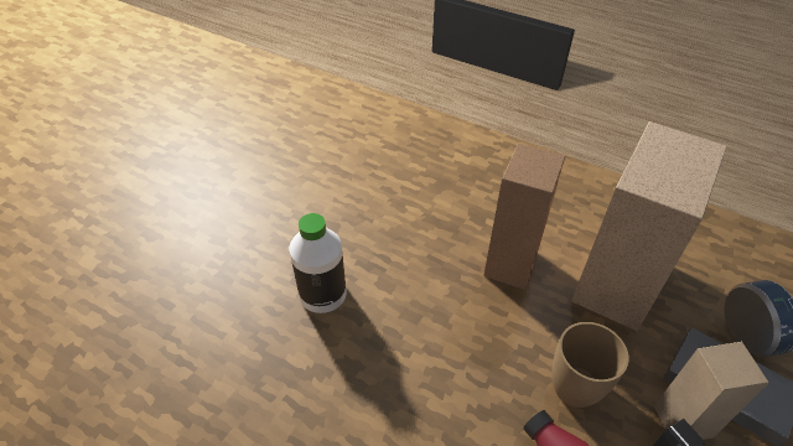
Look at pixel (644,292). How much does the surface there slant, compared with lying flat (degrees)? around 90°
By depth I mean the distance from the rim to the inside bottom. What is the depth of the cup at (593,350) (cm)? around 7.6 cm
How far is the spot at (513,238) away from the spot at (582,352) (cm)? around 15.1 cm
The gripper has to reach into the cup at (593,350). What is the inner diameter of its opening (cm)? around 6.5 cm
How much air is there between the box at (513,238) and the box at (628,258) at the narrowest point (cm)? around 5.8 cm
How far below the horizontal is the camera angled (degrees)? around 47°
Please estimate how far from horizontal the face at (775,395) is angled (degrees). around 0°
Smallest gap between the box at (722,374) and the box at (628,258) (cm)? around 9.3 cm
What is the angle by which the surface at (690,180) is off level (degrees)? around 0°
